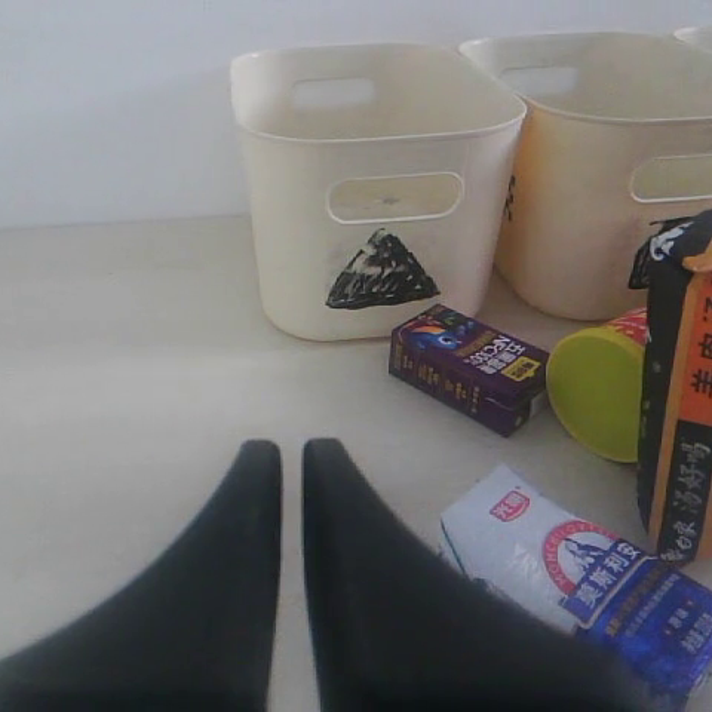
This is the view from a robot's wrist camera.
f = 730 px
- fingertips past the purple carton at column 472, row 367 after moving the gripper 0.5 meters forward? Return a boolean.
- true
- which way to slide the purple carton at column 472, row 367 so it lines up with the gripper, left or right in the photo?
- left
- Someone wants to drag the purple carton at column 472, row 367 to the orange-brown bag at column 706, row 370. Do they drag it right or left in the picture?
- right
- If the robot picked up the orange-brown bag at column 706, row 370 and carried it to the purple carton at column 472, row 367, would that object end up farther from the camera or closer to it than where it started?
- farther
